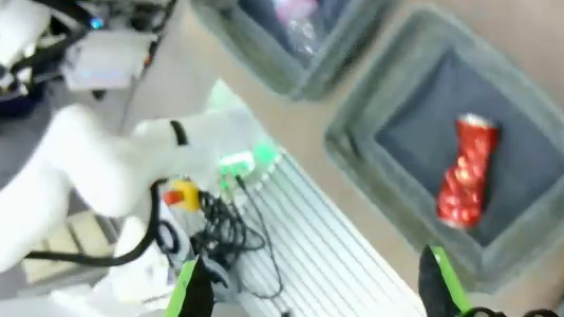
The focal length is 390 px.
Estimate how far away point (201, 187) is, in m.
0.86
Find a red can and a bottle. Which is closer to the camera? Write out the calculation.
Red can: at (463, 190), depth ≈ 40.5 cm
Bottle: at (296, 4), depth ≈ 49.9 cm
Depths: 40.5 < 49.9
Answer: red can
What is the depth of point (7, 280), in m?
2.14
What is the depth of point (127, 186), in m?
0.58
